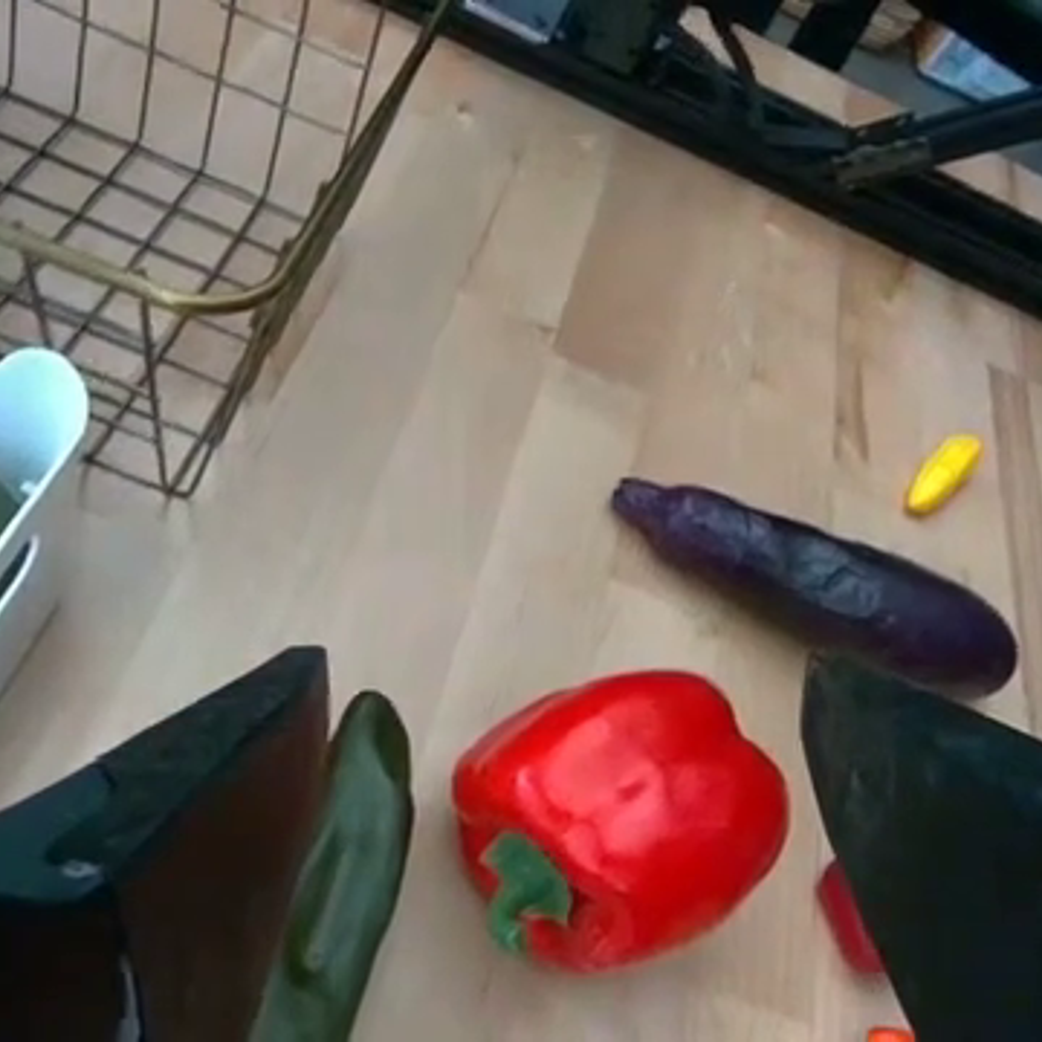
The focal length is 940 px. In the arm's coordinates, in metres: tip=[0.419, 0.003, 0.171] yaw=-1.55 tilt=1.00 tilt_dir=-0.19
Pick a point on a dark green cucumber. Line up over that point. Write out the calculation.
Dark green cucumber: pixel (337, 866)
Where the gripper would land: (339, 950)
Gap right in the image: about -0.002 m
Gap up in the image: about 0.020 m
Image right, in the arm's axes = (cos(yaw), sin(yaw)) = (cos(-1.55), sin(-1.55)) = (0.021, -1.000)
Image up, in the arm's axes = (-sin(yaw), cos(yaw)) = (1.000, 0.021)
Move = gap right * image right + gap up * image up = -0.002 * (0.021, -1.000) + 0.020 * (1.000, 0.021) = (0.020, 0.002) m
Goal = tip + move = (0.419, 0.003) + (0.020, 0.002) = (0.439, 0.005) m
Distance to move = sqrt(0.020^2 + 0.002^2) = 0.02010 m
Lined up to begin with (within 0.02 m)? 0.02010 >= 0.02, so no
